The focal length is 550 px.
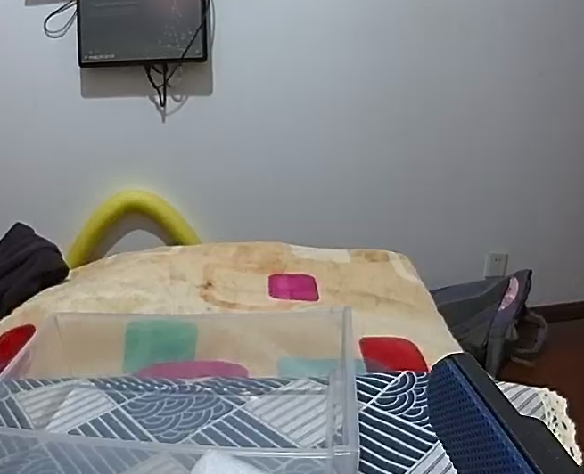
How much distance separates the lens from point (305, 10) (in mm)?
1604

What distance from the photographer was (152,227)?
1.726m

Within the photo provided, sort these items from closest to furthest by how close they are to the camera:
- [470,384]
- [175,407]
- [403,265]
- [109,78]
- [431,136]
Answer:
1. [470,384]
2. [175,407]
3. [403,265]
4. [109,78]
5. [431,136]

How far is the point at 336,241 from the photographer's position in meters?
1.833

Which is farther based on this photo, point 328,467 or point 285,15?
point 285,15

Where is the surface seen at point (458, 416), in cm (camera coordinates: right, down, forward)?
(3.5, 3.7, 10.7)

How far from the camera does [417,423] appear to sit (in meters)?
0.401

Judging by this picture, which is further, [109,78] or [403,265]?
[109,78]

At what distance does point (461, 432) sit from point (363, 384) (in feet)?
1.191

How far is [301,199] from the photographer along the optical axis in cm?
177.6

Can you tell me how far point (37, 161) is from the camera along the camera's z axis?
5.352 ft

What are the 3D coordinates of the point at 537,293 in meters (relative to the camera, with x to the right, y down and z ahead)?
(0.967, 0.226, 2.005)

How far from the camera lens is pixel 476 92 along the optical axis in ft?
5.722

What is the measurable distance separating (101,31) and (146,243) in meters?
0.689

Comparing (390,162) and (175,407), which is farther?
(390,162)

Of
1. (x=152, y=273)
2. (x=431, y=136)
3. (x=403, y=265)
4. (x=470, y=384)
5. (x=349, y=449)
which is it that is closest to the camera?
(x=470, y=384)

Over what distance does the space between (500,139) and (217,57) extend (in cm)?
99.6

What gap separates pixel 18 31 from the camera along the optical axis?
150.5 cm

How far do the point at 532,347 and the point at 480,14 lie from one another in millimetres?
1114

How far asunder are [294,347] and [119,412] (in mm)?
156

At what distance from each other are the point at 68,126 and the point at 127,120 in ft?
0.645

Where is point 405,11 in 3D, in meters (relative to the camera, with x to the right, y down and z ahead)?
(0.383, -0.709, 1.641)

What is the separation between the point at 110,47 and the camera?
1.496 meters
